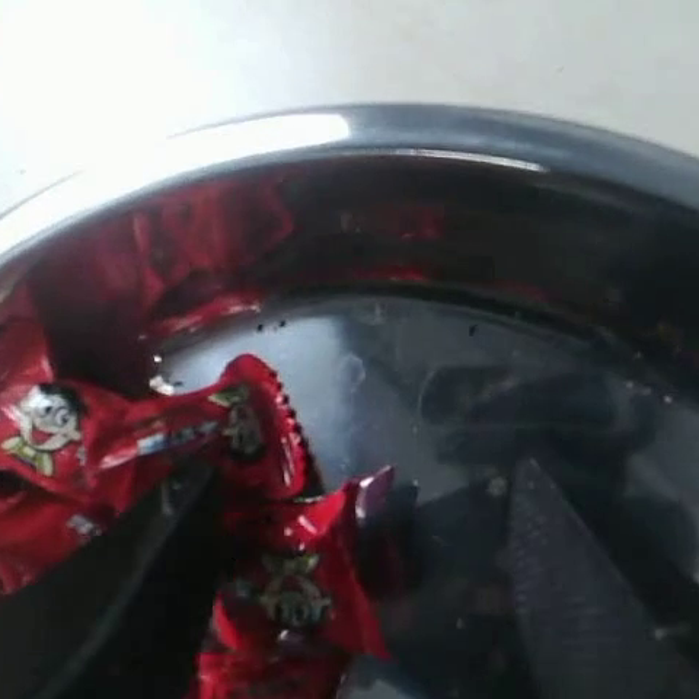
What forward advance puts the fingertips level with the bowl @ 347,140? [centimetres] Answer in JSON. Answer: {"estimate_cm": 0.8}
